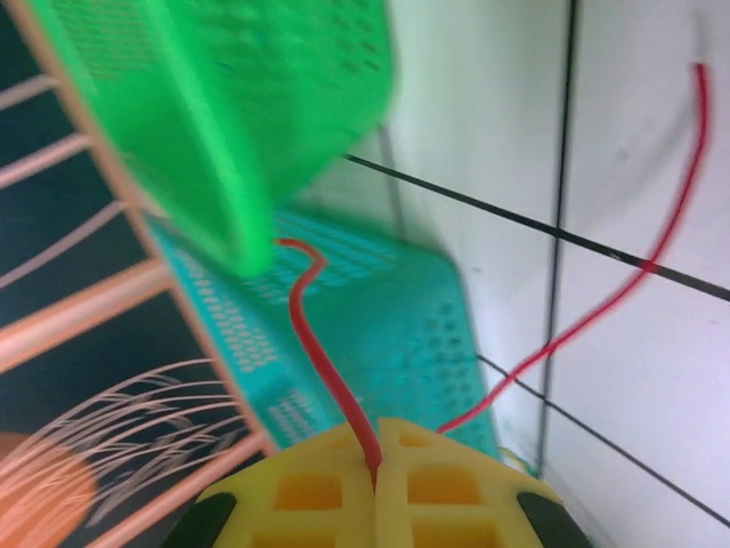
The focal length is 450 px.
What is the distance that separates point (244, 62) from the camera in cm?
12.6

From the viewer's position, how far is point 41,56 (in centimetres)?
39.4

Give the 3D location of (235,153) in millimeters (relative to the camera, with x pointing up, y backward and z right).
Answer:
(36, -128, -37)

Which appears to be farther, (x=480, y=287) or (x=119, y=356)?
(x=119, y=356)

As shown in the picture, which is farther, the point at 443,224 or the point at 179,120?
the point at 179,120

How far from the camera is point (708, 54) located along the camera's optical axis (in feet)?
0.344

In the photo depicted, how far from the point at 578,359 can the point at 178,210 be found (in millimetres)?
222

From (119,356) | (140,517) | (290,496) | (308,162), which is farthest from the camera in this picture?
(140,517)

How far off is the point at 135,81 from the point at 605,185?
408 mm

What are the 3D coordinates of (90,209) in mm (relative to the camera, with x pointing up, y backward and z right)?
(72, -464, -285)

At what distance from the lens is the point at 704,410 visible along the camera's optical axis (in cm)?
15.3

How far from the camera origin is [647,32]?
0.370 feet

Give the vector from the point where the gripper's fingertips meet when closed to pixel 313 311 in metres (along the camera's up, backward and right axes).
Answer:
(0.021, -0.094, -0.023)

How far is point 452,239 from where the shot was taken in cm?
22.3

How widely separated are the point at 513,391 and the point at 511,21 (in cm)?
18.0

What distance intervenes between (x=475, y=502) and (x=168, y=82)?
0.440 metres

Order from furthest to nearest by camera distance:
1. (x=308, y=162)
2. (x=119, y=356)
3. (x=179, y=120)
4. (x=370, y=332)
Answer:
1. (x=119, y=356)
2. (x=179, y=120)
3. (x=370, y=332)
4. (x=308, y=162)

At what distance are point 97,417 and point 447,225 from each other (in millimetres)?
545

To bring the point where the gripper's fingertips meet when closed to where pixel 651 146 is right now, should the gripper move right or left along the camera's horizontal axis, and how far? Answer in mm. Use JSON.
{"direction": "right", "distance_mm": 78}

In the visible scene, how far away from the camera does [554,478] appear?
256 mm

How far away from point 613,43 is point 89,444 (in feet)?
2.203

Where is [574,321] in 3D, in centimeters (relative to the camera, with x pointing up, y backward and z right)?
(-1.7, -18.3, 8.6)

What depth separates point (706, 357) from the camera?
0.143 m

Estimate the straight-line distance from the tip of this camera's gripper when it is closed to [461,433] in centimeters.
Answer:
17.2

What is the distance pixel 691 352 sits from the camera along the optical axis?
146mm

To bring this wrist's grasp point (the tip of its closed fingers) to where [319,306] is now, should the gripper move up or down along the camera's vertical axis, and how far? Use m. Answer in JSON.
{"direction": "up", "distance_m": 0.023}

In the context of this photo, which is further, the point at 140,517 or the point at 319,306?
the point at 140,517
